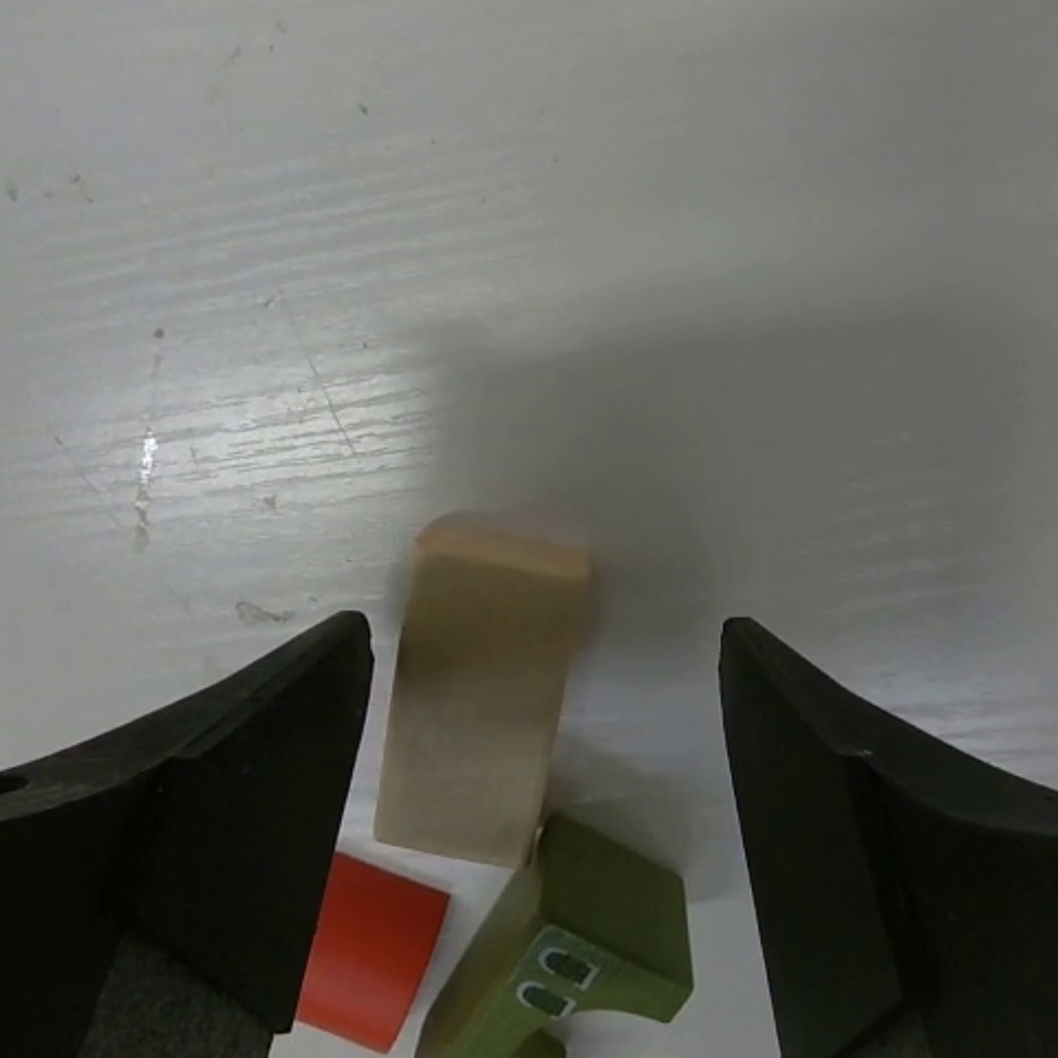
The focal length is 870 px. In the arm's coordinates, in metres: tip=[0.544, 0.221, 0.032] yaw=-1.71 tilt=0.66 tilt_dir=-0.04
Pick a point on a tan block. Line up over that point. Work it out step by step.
Tan block: at (486, 695)
Going straight down, the gripper lands at: (540, 633)
Gap right in the picture ~ -0.008 m
Gap up in the picture ~ -0.008 m
Picture right, in the arm's axes = (cos(yaw), sin(yaw)) = (cos(-1.71), sin(-1.71)) = (-0.139, -0.990)
Picture up, in the arm's axes = (-sin(yaw), cos(yaw)) = (0.990, -0.139)
Move = gap right * picture right + gap up * picture up = -0.008 * (-0.139, -0.990) + (-0.008) * (0.990, -0.139) = (-0.007, 0.009) m
Target = tip + move = (0.544, 0.221) + (-0.007, 0.009) = (0.537, 0.230) m
Length of the move = sqrt((-0.007)**2 + 0.009**2) = 0.011 m
Lined up before moving (within 0.02 m)? 0.011 < 0.02, so yes
